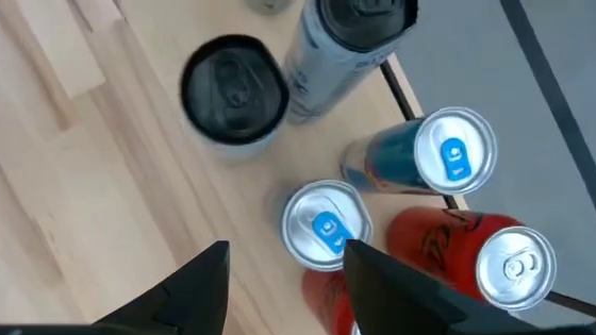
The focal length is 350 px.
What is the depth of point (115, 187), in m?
0.36
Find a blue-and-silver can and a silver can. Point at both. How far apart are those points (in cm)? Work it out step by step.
Blue-and-silver can: at (351, 31), depth ~ 17.6 cm
Silver can: at (326, 216), depth ~ 19.8 cm
Offset in the image plane ~ 9.7 cm
Depth offset = 19.8 - 17.6 = 2.2 cm
Distance = sqrt(offset in the image plane**2 + depth offset**2) = sqrt(9.7**2 + 2.2**2) = 9.9 cm
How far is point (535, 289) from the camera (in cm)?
22.1
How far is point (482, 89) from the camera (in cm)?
125.4
